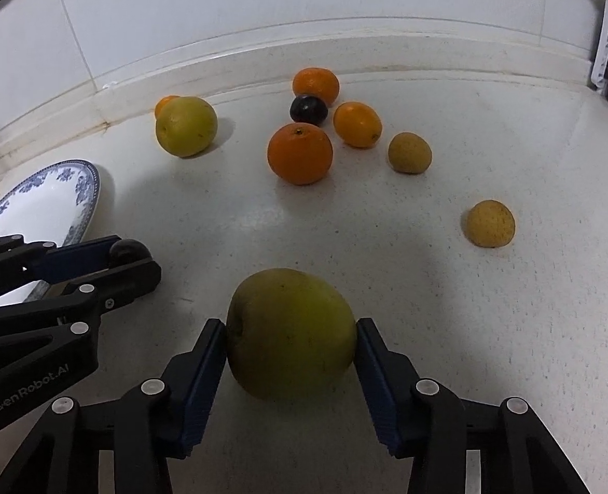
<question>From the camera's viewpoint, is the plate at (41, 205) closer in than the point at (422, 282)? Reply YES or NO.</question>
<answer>NO</answer>
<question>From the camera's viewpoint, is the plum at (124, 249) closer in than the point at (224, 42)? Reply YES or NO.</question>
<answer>YES</answer>
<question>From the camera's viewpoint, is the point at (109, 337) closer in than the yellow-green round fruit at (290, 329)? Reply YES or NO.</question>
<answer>NO</answer>
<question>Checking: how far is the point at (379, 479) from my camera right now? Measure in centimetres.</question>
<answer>~9.7 centimetres</answer>
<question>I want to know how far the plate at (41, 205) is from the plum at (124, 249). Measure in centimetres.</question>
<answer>~17.3 centimetres</answer>
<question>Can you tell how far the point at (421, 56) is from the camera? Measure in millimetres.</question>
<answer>~300 millimetres</answer>
